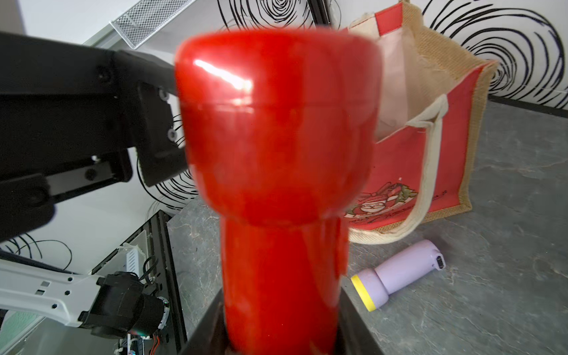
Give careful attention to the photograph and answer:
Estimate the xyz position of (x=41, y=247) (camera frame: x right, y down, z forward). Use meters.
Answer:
(-0.645, 0.172, 0.593)

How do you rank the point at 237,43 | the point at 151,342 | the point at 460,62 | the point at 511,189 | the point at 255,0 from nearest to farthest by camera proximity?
the point at 237,43 → the point at 460,62 → the point at 511,189 → the point at 151,342 → the point at 255,0

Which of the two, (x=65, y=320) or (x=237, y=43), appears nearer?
(x=237, y=43)

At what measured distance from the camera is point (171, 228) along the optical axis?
63.1cm

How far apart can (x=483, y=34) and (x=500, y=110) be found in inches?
5.34

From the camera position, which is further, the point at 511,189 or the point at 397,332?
the point at 511,189

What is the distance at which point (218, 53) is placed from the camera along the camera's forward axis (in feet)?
0.150

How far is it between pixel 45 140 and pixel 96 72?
0.037 metres

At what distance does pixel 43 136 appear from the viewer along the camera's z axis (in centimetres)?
9.5

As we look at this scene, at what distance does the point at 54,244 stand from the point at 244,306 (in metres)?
0.831

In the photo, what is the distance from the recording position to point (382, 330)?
0.310 m

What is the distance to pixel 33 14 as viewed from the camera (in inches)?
15.91

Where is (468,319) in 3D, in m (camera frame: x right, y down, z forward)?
(0.223, 0.160, 0.279)

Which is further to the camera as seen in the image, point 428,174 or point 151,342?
point 151,342

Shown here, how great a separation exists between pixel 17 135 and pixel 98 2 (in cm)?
54.3

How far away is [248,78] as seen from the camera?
0.147ft

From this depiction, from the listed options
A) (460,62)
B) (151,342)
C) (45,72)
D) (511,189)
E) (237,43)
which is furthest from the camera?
(151,342)

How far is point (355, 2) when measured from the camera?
1.924ft

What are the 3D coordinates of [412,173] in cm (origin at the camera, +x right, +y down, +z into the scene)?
(14.1, -0.5, 24.8)

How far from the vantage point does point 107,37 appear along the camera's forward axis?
45.1cm

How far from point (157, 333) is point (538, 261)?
607 millimetres

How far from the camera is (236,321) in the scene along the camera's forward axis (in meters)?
0.065

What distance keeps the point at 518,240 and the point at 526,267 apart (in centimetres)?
3.2
